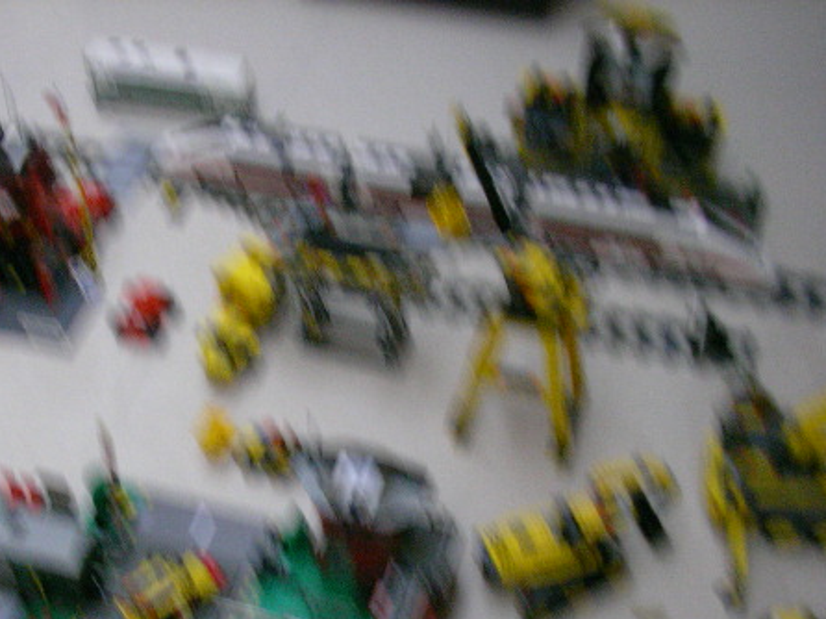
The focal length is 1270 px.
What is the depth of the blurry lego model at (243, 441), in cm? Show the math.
Edges: (196, 428), (297, 457)
True span ≈ 11.6 cm
Apparent span = sqrt((297 - 196)^2 + (457 - 428)^2) = 105 px
Depth = focal length * true span / apparent span = 1270 * 11.6 / 105 = 140.3 cm
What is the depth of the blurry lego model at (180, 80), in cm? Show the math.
Edges: (86, 70), (255, 83)
True span ≈ 25.0 cm
Apparent span = sqrt((255 - 86)^2 + (83 - 70)^2) = 169 px
Depth = focal length * true span / apparent span = 1270 * 25.0 / 169 = 187.9 cm
